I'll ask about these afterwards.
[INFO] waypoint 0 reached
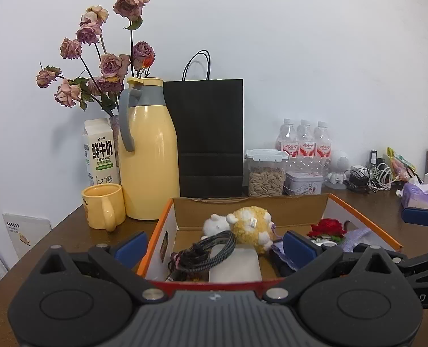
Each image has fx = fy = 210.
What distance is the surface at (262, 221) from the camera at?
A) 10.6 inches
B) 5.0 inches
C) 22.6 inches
A
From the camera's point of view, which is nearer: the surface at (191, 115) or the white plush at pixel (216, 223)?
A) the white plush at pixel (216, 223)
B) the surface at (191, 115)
A
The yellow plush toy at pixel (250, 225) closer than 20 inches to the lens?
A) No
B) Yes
B
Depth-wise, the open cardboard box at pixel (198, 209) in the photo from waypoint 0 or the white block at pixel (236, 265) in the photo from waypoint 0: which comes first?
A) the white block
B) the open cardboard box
A
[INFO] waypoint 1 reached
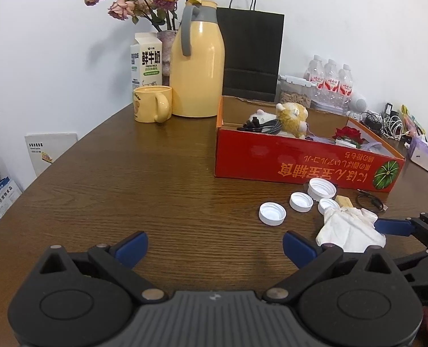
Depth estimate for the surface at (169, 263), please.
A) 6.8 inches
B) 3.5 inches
A
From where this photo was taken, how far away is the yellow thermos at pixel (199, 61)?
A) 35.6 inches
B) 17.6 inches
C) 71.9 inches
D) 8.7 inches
B
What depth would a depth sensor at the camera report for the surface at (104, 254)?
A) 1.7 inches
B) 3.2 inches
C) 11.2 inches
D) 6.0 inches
B
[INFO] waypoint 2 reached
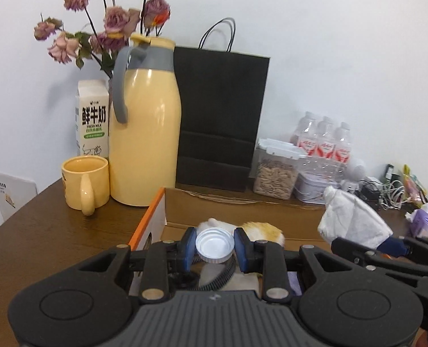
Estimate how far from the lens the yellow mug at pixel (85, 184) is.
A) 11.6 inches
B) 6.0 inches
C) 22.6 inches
A
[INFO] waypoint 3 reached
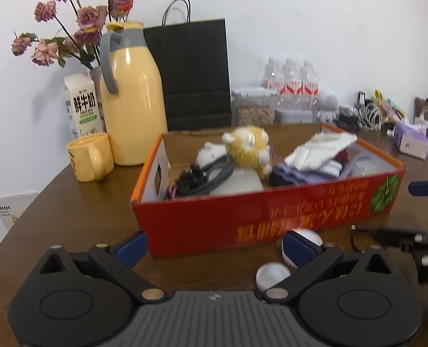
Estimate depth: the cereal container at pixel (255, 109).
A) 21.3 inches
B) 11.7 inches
A
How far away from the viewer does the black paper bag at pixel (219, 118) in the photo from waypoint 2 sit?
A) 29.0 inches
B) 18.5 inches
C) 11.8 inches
B
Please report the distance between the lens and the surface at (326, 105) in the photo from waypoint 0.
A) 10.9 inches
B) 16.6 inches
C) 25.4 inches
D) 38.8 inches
C
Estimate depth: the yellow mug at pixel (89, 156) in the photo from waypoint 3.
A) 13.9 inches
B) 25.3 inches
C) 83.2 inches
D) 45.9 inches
A
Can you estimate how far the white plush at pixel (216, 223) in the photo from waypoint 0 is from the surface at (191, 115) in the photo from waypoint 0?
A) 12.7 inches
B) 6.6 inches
A
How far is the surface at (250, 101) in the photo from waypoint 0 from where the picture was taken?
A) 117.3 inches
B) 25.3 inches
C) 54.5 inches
B
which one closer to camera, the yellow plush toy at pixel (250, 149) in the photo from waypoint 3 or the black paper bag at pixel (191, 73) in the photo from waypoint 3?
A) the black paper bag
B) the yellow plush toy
B
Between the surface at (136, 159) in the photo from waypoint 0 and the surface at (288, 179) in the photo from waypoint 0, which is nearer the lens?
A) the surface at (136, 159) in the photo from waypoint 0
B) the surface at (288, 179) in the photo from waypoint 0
A
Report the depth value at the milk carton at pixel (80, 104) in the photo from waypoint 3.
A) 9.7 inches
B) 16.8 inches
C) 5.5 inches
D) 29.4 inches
B
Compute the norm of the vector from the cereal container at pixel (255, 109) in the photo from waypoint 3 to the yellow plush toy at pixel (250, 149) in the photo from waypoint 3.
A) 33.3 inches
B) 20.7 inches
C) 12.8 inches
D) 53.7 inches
C
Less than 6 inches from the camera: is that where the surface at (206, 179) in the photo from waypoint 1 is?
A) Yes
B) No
B
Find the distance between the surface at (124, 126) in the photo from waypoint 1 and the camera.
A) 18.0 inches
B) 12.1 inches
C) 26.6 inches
A
